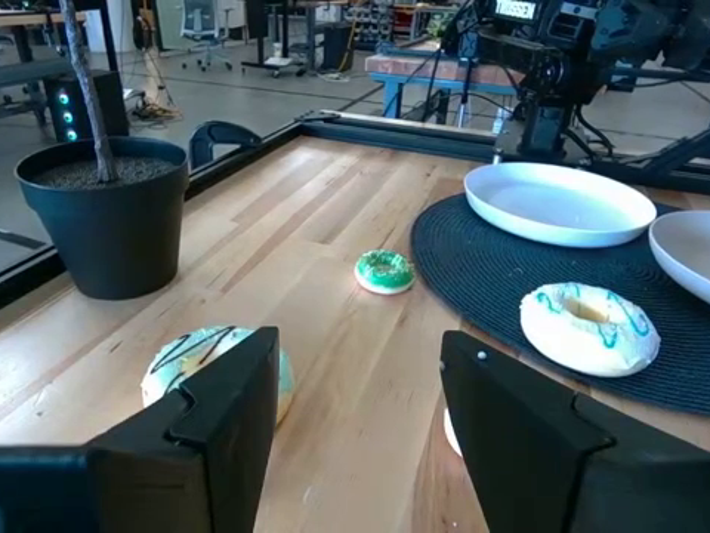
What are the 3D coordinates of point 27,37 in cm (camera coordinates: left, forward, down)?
(207.5, 290.1, -144.8)

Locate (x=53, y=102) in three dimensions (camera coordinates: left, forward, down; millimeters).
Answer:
(1860, 2842, -1010)

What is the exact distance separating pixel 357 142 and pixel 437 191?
0.221 meters

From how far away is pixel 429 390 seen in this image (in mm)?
302

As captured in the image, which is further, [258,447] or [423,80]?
[423,80]

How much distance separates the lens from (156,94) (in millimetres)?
3617

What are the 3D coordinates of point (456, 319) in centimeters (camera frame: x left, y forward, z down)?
(-7.6, 37.0, 4.0)

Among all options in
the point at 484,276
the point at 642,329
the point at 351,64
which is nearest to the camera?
the point at 642,329

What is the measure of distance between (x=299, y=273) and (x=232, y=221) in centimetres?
12.6

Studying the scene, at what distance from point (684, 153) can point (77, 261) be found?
2.347ft

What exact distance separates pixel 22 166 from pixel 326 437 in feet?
0.952

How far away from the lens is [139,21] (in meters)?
4.059

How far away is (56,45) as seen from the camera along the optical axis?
3113 millimetres

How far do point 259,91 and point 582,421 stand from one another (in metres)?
4.337

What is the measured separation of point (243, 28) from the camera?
15.923ft

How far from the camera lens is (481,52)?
2.431ft

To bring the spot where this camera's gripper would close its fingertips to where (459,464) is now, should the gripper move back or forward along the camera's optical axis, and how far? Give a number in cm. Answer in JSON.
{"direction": "forward", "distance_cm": 14.6}

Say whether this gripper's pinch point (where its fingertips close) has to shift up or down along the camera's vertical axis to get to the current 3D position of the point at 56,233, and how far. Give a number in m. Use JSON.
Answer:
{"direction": "up", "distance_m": 0.044}

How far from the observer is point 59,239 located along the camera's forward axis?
0.328 meters

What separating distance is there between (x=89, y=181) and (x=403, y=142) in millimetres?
501

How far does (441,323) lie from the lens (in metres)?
0.363

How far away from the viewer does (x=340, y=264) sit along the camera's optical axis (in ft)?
1.417

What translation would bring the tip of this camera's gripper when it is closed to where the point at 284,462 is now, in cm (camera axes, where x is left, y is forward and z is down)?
(4.1, 13.8, 8.2)

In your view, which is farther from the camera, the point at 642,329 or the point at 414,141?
the point at 414,141

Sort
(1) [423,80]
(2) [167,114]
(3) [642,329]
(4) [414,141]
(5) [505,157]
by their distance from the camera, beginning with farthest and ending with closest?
(2) [167,114] > (1) [423,80] > (4) [414,141] > (5) [505,157] > (3) [642,329]

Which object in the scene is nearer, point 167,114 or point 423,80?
point 423,80

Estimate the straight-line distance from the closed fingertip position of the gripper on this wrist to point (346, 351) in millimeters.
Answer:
222
